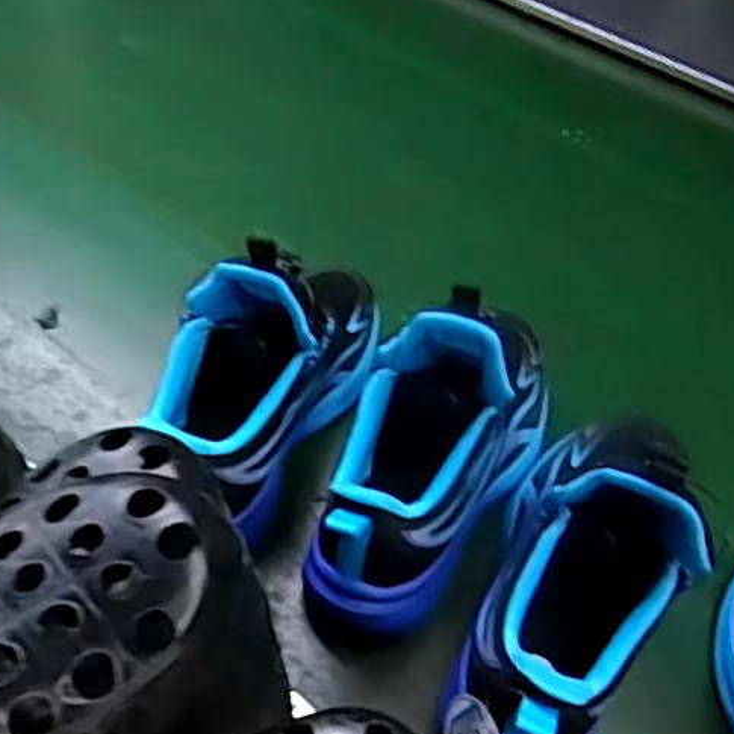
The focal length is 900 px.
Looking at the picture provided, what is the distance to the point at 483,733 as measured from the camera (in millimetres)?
428

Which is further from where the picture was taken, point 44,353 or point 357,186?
point 357,186

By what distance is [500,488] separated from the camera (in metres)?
0.572

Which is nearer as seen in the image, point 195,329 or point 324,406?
point 195,329

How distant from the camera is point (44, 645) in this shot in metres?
0.211

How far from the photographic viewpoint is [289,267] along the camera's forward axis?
1.683 feet

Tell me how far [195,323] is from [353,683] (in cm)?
22.7

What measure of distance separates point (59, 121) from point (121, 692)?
31.55 inches

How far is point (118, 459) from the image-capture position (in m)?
0.274

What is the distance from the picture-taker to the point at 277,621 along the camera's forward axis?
1.708 feet

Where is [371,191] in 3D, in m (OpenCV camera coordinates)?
(0.004, -0.164, 0.840)

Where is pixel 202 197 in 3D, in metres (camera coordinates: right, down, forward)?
(-0.151, -0.155, 0.824)

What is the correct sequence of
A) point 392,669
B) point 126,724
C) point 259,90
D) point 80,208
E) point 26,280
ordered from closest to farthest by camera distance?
point 126,724 < point 392,669 < point 26,280 < point 80,208 < point 259,90

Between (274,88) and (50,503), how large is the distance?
2.905 feet

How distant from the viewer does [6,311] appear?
67.6 centimetres

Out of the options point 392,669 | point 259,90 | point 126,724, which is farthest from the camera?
point 259,90

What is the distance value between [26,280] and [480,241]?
1.264 ft

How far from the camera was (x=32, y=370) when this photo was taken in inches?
25.22

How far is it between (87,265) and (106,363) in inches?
4.59

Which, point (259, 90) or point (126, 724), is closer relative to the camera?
point (126, 724)

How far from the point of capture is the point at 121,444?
27.6cm

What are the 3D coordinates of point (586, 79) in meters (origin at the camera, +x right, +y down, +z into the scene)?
(0.253, -0.332, 1.031)

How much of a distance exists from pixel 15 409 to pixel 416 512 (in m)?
0.307
